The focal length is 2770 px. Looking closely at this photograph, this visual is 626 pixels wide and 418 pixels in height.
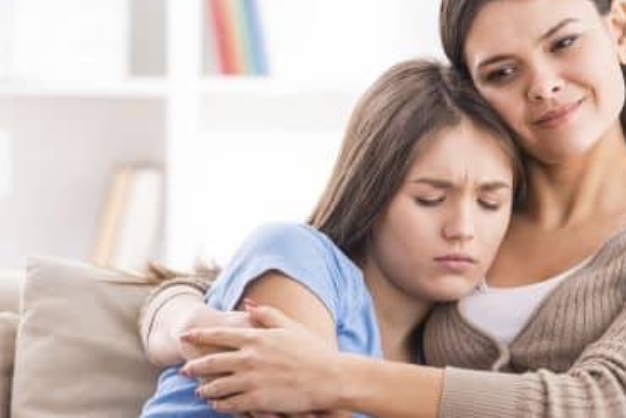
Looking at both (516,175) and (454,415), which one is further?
(516,175)

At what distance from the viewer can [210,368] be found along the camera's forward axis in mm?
3013

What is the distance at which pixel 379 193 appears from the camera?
339 centimetres

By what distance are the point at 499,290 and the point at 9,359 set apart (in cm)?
88

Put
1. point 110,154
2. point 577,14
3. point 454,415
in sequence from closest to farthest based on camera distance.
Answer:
point 454,415 < point 577,14 < point 110,154

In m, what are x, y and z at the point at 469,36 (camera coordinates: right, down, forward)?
(0.20, -0.22, 3.55)

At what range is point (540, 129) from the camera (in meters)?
3.49

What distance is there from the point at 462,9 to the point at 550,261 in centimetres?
35

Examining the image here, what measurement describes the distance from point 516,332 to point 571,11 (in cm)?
41

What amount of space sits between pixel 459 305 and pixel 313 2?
3.38m

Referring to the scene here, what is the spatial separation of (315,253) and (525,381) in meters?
0.36

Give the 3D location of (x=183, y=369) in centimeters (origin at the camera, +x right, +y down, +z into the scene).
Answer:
(-15, 18, 311)

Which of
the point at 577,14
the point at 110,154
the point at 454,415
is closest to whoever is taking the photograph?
the point at 454,415

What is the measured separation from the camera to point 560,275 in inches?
135

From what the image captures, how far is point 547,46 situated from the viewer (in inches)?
136

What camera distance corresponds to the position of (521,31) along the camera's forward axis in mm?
3441

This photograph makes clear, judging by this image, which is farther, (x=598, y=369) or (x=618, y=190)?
(x=618, y=190)

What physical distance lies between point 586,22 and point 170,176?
2.87 meters

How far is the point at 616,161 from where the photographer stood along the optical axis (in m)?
3.60

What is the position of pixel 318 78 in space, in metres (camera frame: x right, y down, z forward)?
(0.01, -0.31, 6.54)

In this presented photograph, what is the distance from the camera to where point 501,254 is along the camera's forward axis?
11.8 feet

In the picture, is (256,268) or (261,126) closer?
(256,268)

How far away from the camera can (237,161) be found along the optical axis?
22.5 ft
